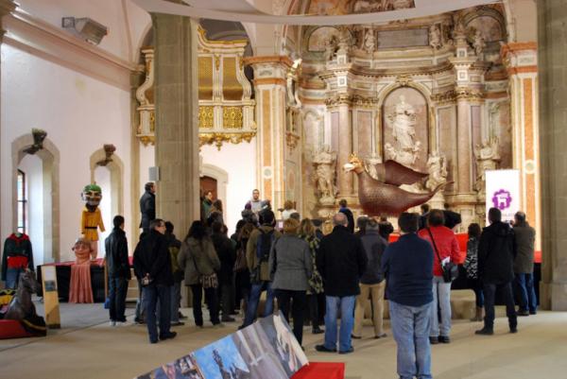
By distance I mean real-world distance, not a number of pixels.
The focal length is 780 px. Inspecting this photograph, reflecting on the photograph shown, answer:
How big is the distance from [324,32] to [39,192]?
10.1 m

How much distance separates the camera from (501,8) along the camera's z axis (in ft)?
69.5

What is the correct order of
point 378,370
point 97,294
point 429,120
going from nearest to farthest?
point 378,370 → point 97,294 → point 429,120

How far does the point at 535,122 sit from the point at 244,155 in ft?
24.2

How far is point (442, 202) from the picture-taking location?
71.0 feet

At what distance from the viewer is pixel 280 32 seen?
2020 cm

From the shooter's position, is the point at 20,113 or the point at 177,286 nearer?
the point at 177,286

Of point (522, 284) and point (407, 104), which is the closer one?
point (522, 284)

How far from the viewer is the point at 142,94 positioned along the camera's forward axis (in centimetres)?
2008

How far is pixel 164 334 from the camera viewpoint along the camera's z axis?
30.6 feet

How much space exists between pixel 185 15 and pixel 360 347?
241 inches

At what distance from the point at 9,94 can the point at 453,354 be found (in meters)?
10.1

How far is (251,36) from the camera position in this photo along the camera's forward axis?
20312mm

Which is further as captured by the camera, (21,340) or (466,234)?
(466,234)

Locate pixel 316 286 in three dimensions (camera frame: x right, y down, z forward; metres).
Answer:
(0.36, 1.07, 8.62)

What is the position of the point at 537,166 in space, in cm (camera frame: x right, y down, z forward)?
(626, -56, 1928)

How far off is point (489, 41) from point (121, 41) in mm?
10132

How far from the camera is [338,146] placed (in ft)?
73.4

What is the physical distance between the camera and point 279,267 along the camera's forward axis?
26.9 ft

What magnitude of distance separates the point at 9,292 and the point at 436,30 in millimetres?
15846

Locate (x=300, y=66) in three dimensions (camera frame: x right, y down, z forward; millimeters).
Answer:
(494, -3470, 22078)

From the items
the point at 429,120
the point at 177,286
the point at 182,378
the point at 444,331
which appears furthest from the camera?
the point at 429,120

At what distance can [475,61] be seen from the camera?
21.4m
